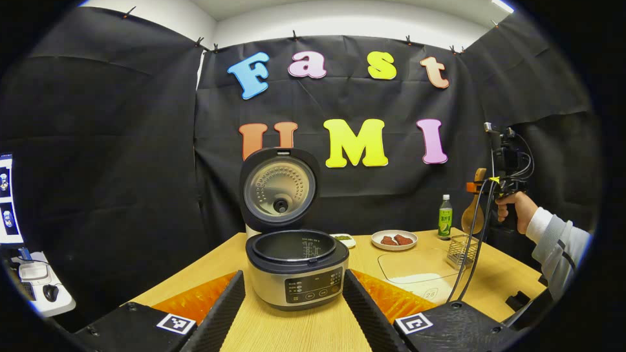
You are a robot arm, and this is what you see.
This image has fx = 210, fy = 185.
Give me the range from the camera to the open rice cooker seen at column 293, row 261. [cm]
About 36cm from the camera.
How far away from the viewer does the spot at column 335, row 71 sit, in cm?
The spot at column 335, row 71 sits about 108cm away.
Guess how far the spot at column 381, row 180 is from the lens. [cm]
The spot at column 381, row 180 sits about 109cm away.
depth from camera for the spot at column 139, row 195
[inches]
Looks like 27in.
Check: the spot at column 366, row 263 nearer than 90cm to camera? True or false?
True.
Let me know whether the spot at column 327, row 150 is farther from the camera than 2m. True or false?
False.
